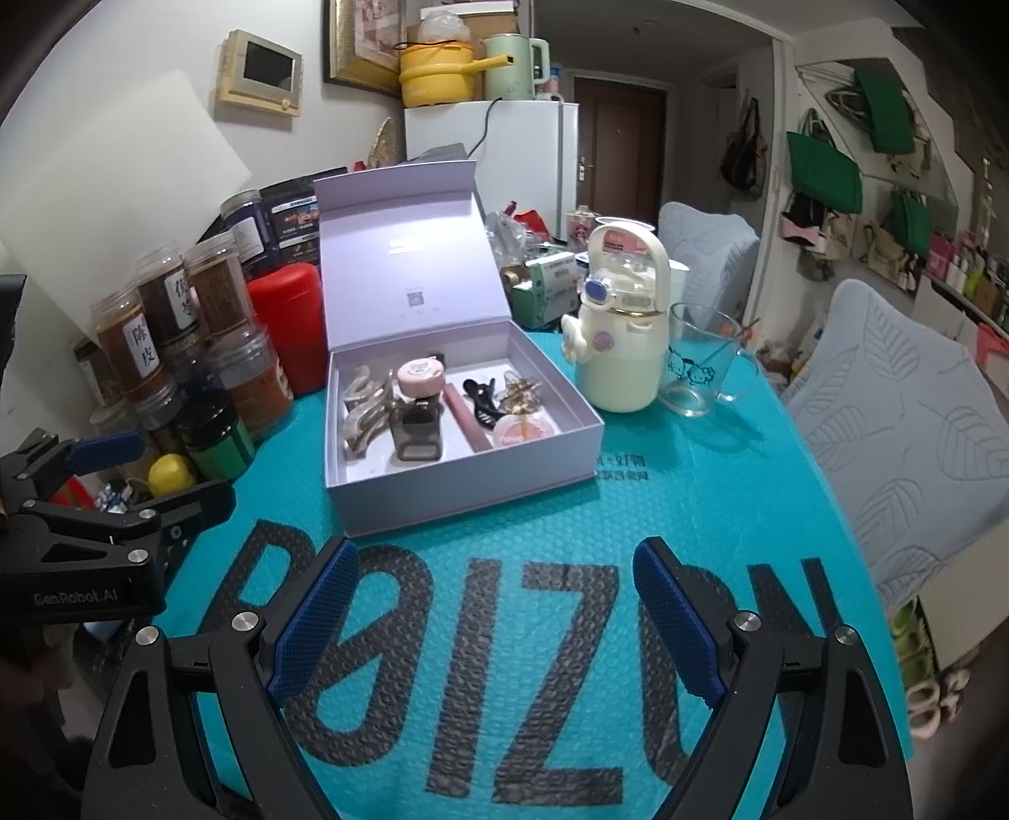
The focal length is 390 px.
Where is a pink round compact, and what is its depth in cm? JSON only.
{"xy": [422, 377], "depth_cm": 37.4}
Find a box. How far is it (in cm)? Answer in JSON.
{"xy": [411, 286], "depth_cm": 44.3}
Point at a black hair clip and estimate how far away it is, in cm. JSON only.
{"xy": [485, 411], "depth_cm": 38.1}
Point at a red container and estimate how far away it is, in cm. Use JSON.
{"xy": [289, 294], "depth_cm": 37.4}
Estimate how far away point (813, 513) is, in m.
0.283
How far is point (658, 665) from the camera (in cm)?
20.4
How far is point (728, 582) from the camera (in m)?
0.245
